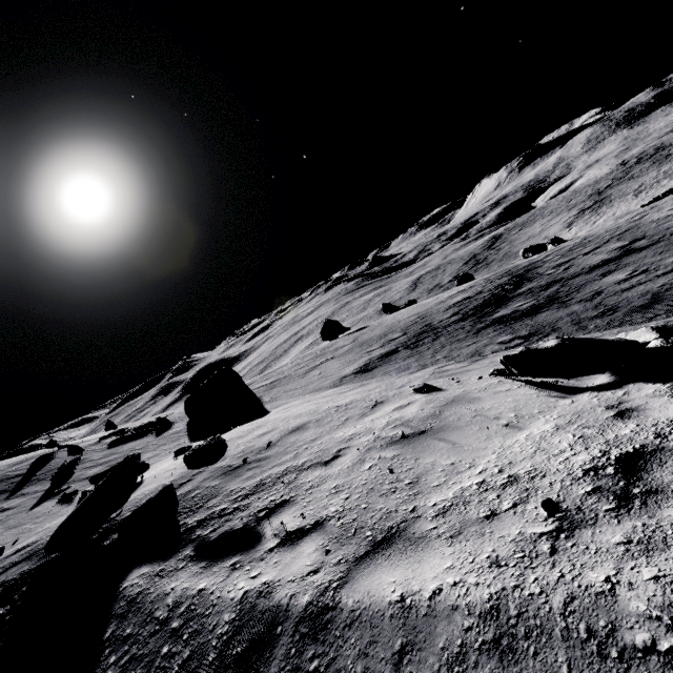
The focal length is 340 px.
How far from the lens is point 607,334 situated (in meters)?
9.30

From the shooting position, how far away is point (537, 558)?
84.3 inches

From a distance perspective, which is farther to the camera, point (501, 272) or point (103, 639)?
point (501, 272)

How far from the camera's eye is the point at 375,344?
19906 mm

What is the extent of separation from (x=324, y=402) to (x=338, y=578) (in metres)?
8.15

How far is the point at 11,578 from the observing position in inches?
243

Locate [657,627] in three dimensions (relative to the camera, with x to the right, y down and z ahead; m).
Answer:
(1.48, 1.34, 1.55)

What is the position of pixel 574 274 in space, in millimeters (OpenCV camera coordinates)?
(11347, -2931, 16031)

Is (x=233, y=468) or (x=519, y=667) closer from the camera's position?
(x=519, y=667)

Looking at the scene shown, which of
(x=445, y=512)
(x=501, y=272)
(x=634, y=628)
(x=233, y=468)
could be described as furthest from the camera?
(x=501, y=272)

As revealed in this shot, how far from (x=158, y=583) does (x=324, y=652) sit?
8.85 feet

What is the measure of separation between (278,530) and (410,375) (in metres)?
7.89

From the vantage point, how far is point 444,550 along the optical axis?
2.64 meters

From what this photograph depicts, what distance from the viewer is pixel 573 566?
1966 millimetres

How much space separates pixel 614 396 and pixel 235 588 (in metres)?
5.26

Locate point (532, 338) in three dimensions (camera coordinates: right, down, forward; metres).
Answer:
(6.61, 0.05, 11.34)

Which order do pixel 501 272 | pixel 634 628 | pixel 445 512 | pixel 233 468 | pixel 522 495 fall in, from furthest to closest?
1. pixel 501 272
2. pixel 233 468
3. pixel 445 512
4. pixel 522 495
5. pixel 634 628

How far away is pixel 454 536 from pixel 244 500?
392 centimetres

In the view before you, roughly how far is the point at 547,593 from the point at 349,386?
11428mm

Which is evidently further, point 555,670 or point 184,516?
point 184,516

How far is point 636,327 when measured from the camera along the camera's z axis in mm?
9250

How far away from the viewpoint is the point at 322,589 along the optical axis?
2795 mm

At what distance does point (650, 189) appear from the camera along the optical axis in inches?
1783
